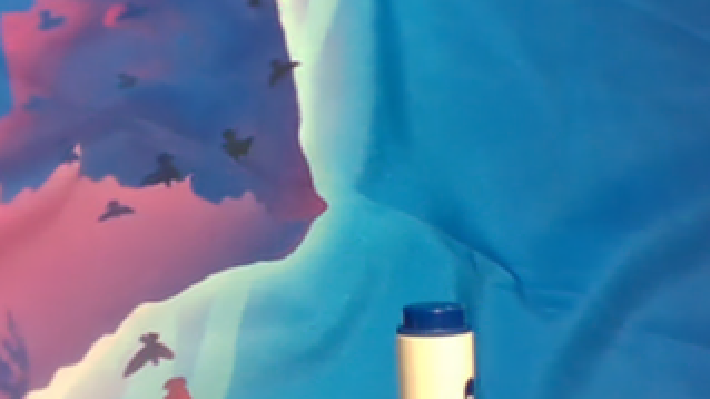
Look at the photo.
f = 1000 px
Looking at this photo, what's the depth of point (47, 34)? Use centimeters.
40.1 cm.
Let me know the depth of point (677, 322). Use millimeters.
Somewhere near 477 mm.
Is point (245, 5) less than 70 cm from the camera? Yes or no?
yes
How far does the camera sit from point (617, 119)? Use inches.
About 20.9 in.
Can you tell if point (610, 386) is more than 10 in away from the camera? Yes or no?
yes
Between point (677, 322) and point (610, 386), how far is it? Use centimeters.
It's about 5.8 cm.
